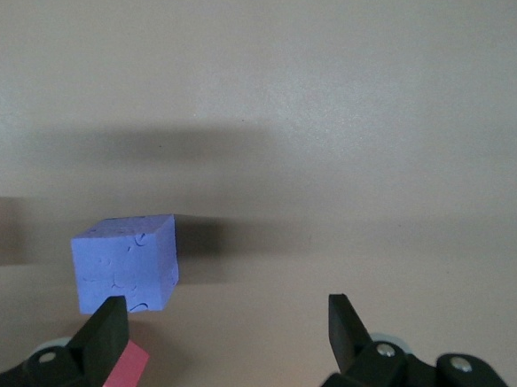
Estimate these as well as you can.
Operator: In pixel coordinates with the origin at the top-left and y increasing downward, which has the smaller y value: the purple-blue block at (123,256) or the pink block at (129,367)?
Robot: the purple-blue block
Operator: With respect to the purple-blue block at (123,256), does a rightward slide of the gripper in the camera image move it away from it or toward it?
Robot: away from it
